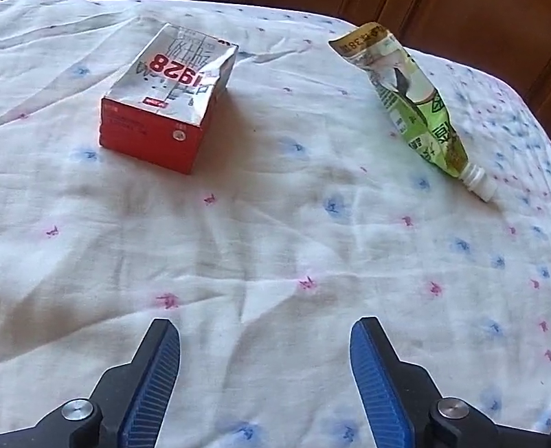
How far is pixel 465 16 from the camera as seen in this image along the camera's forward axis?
0.712m

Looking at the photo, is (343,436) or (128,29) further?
(128,29)

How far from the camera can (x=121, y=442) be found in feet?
0.229

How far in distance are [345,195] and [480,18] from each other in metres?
0.693

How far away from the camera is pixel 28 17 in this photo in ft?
0.844

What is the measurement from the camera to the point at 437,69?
14.93 inches

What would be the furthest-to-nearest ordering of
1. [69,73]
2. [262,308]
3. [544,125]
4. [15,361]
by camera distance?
[544,125], [69,73], [262,308], [15,361]

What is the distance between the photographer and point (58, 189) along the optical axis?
18.0 cm

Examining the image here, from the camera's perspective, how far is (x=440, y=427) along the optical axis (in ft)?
0.241

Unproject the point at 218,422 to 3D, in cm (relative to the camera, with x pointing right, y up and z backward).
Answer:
(-2.0, -7.1, -14.2)

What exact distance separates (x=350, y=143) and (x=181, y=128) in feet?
0.379

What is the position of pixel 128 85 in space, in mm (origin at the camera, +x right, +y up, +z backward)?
(-70, 66, -191)

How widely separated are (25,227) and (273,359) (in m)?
0.118

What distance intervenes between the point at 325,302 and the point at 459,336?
0.073 m

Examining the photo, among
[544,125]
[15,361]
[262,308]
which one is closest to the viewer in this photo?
[15,361]

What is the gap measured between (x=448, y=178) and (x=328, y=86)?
0.107 m

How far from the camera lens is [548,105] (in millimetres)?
650

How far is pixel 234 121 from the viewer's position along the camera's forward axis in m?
0.243

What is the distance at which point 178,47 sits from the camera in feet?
0.742

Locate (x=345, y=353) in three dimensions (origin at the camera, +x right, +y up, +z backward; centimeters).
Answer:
(2.9, -5.4, -17.3)

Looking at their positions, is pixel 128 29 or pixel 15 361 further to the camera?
pixel 128 29

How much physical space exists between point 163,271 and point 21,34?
213 mm

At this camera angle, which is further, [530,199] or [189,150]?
[530,199]
